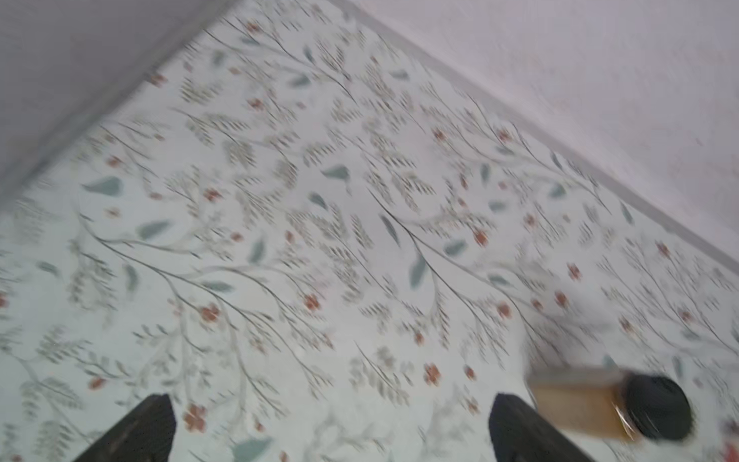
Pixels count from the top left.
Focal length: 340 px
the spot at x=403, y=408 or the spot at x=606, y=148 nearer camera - the spot at x=403, y=408
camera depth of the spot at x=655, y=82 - 420 mm
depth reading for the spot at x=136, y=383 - 252 mm
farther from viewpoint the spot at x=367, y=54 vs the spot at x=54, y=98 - the spot at x=367, y=54
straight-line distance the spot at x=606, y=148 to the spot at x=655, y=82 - 95 mm
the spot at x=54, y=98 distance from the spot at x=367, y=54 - 362 mm
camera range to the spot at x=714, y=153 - 454 mm
